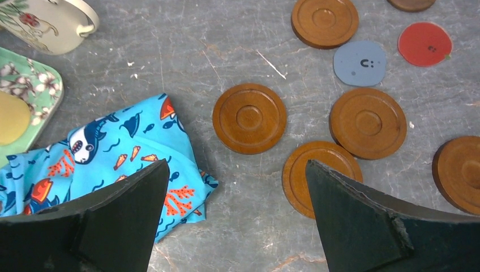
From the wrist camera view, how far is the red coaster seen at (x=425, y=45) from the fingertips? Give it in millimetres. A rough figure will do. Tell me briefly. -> Something like 425mm.
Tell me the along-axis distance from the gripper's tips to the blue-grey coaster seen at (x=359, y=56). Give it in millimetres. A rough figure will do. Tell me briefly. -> Around 265mm to go.
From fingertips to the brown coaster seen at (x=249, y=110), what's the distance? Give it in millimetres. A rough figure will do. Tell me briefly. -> Around 226mm to the brown coaster seen at (x=249, y=110).
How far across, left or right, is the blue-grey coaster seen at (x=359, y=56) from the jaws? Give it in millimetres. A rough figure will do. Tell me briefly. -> Best guess: 195mm right.
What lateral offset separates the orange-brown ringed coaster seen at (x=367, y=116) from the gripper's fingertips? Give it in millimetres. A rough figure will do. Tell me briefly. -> 193mm right, roughly.
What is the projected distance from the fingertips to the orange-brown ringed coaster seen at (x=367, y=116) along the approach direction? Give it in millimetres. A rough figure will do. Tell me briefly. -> Approximately 171mm.
